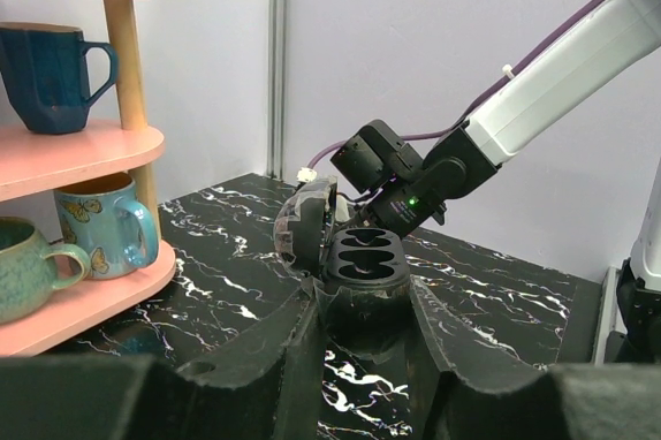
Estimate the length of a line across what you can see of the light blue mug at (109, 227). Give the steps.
Physical size ≈ 11.1 cm
Edge pixels: (63, 239), (152, 216)
Size in pixels = √((152 − 63)² + (239 − 216)²) = 92 px
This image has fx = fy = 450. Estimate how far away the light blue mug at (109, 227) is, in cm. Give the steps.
Distance from the camera = focal length × physical size ÷ size in pixels = 450 × 11.1 ÷ 92 = 54.3 cm
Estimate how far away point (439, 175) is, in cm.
43.5
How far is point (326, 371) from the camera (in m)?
0.100
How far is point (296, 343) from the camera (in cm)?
8.9
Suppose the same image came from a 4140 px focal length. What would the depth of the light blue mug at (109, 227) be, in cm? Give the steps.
Distance from the camera = focal length × physical size ÷ size in pixels = 4140 × 11.1 ÷ 92 = 499.5 cm
